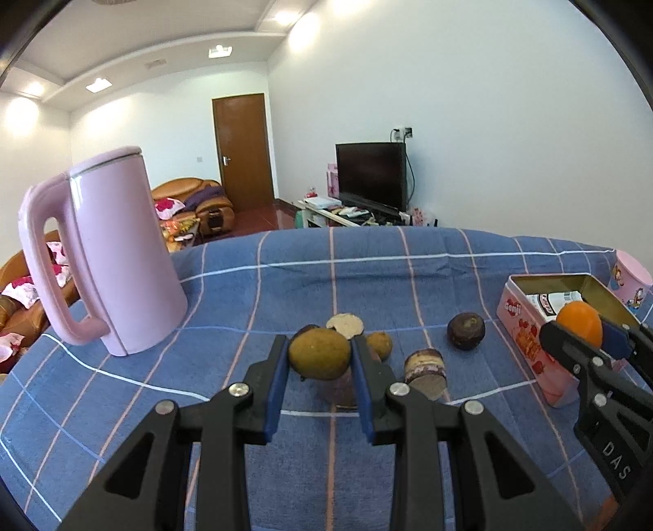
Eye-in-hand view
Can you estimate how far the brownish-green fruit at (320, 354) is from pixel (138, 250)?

Measured in 3D, the distance from pixel (138, 250) to the brownish-green fruit at (320, 354) is 22.4 cm.

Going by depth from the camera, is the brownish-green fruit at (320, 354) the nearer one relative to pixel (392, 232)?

yes

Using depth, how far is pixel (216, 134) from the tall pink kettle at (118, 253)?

The estimated distance from the tall pink kettle at (118, 253) to pixel (216, 134) is 415.3 cm.

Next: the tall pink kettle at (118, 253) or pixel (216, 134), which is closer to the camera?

In this photo, of the tall pink kettle at (118, 253) and pixel (216, 134), the one closer to the camera is the tall pink kettle at (118, 253).

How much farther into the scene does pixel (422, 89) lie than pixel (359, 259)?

The depth of pixel (422, 89) minus the depth of pixel (359, 259) comes out to 81.7 cm.

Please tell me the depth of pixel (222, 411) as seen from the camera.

In this image, the depth of pixel (222, 411) is roughly 6.4 cm.

